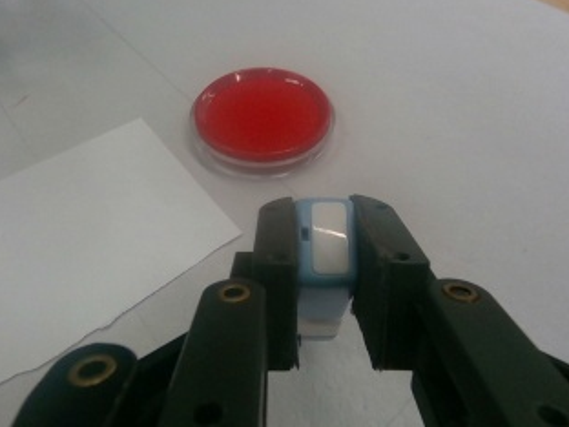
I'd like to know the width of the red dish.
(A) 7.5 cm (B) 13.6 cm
A
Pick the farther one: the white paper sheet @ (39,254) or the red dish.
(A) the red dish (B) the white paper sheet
A
